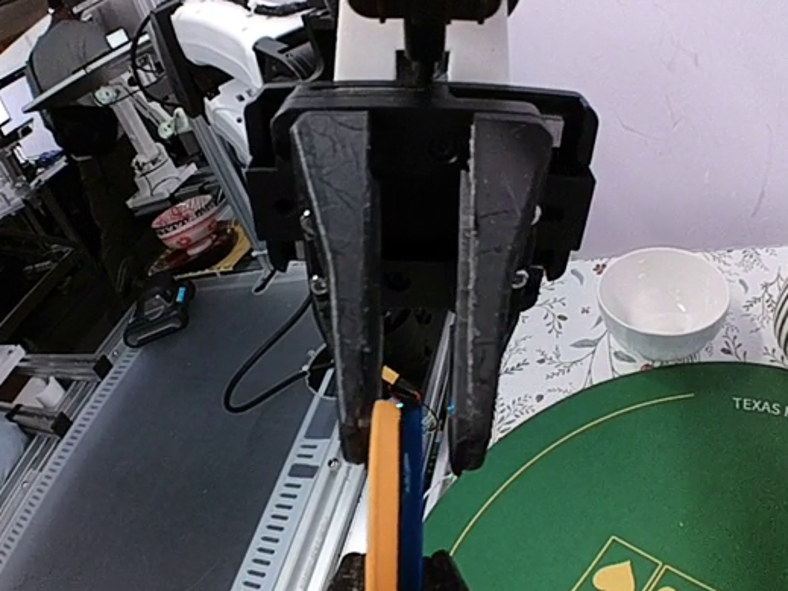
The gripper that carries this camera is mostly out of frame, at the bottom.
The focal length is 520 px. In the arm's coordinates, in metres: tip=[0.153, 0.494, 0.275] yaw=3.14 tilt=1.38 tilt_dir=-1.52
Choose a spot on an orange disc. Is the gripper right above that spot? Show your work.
Orange disc: at (384, 430)
Going straight down, the gripper lands at: (397, 571)
Gap right in the image ≈ 0.008 m (as if seen from straight overhead; perspective puts the point's pixel left of the landing spot)
Gap up in the image ≈ 0.010 m
Image right, in the arm's axes = (cos(yaw), sin(yaw)) = (cos(3.14), sin(3.14)) = (-1.000, 0.002)
Image up, in the arm's axes = (-sin(yaw), cos(yaw)) = (-0.002, -1.000)
Move = gap right × image right + gap up × image up = 0.008 × (-1.000, 0.002) + 0.010 × (-0.002, -1.000) = (-0.008, -0.010) m
Target = tip + move = (0.153, 0.494) + (-0.008, -0.010) = (0.145, 0.484) m
Length of the move = √((-0.008)² + (-0.010)²) = 0.013 m
Lined up (within 0.02 m)? 0.013 < 0.02, so yes
